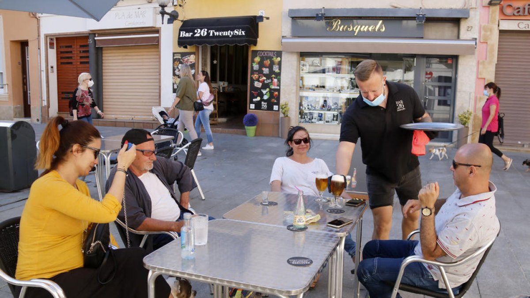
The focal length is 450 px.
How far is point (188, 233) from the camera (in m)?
2.201
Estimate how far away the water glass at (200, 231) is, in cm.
232.0
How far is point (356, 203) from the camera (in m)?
3.172
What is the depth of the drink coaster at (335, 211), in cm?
297.7
